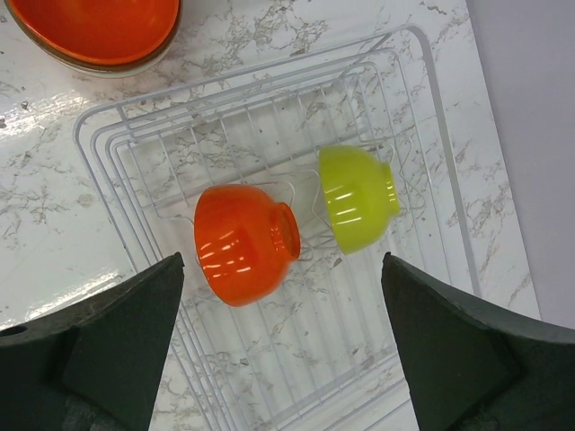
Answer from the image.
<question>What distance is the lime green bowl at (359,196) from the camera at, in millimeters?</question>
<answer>315 mm</answer>
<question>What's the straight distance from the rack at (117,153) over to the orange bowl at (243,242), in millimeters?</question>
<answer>165 mm</answer>
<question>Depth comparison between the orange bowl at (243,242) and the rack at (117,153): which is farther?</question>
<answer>the rack</answer>
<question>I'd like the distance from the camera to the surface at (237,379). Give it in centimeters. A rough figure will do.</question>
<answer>41 cm</answer>
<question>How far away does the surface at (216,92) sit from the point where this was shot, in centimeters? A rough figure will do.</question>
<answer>36 cm</answer>
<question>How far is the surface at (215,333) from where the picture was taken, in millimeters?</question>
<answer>392 mm</answer>
